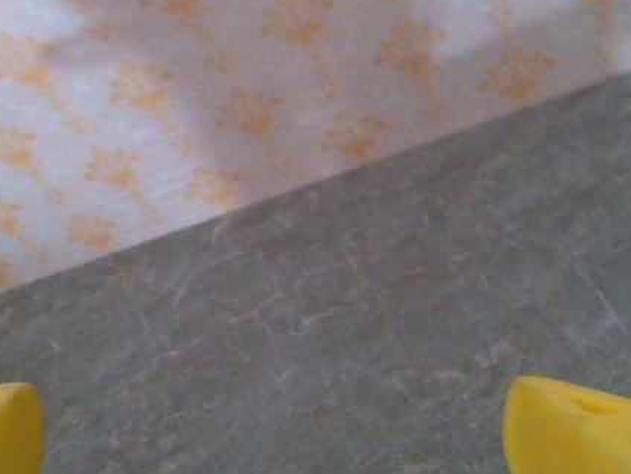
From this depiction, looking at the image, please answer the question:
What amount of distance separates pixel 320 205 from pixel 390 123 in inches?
3.75

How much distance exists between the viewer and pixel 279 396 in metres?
0.424

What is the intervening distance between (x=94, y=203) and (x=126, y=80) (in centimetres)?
15.1

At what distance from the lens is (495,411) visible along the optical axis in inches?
14.28

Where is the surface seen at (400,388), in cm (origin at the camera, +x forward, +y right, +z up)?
(39.4, 5.5, -9.9)

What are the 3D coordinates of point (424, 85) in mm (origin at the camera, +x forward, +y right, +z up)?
(483, 90, 127)

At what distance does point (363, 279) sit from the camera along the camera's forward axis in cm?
46.0

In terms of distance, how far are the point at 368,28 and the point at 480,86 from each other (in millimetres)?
113

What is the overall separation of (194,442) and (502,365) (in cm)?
22.1

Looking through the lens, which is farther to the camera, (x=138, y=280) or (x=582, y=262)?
(x=138, y=280)

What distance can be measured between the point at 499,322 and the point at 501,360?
27mm

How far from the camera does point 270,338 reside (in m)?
0.458

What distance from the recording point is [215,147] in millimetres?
515

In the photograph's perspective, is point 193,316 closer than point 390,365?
No

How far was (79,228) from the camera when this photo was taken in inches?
22.80

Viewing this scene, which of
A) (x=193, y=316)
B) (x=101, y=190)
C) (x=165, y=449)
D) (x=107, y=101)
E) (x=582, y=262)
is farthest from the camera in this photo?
(x=101, y=190)

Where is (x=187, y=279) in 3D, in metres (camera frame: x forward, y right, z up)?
(0.537, -0.120, -0.039)

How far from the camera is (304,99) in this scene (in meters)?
0.485

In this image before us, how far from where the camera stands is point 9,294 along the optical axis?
63.6 cm

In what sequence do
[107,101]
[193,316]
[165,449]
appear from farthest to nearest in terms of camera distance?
[193,316] → [107,101] → [165,449]

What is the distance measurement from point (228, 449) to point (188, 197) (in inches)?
9.61

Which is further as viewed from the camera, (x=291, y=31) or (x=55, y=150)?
(x=55, y=150)

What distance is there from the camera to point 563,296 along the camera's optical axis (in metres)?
0.390
